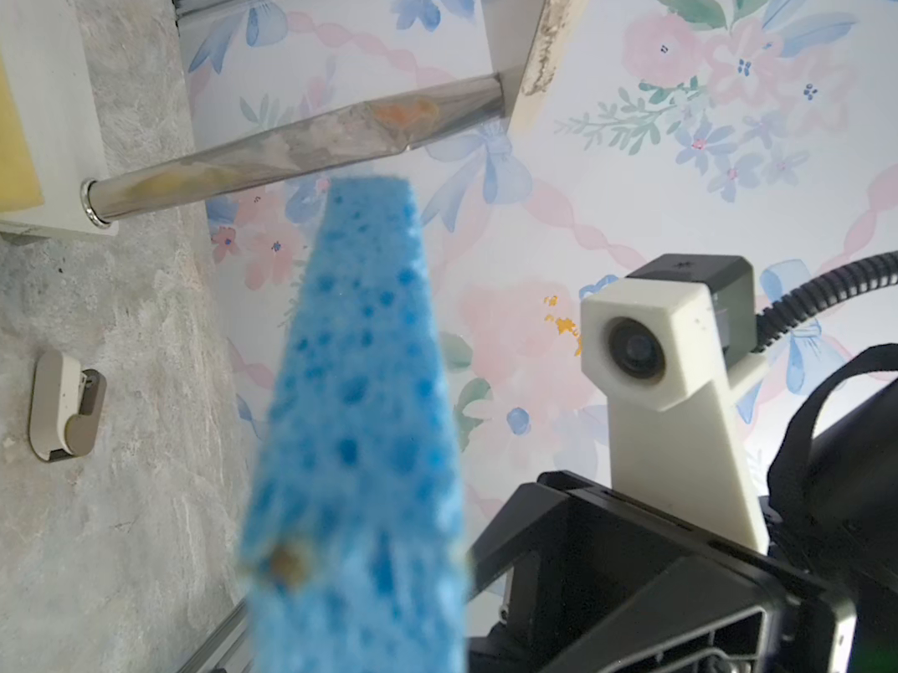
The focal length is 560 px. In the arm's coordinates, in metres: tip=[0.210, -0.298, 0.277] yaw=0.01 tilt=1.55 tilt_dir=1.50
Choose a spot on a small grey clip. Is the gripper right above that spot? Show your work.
Small grey clip: at (63, 405)
Going straight down, the gripper lands: left of the picture
Error right in the picture ~ 0.085 m
Error up in the picture ~ 0.230 m
Picture right, in the arm's axes = (cos(yaw), sin(yaw)) = (cos(0.01), sin(0.01)) = (1.000, 0.010)
Picture up, in the arm's axes = (-sin(yaw), cos(yaw)) = (-0.010, 1.000)
Move = error right * picture right + error up * picture up = 0.085 * (1.000, 0.010) + 0.230 * (-0.010, 1.000) = (0.083, 0.231) m
New position = tip + move = (0.210, -0.298) + (0.083, 0.231) = (0.293, -0.067) m
Distance to move = sqrt(0.083**2 + 0.231**2) = 0.245 m
Lined up (within 0.02 m)? 0.245 >= 0.02, so no
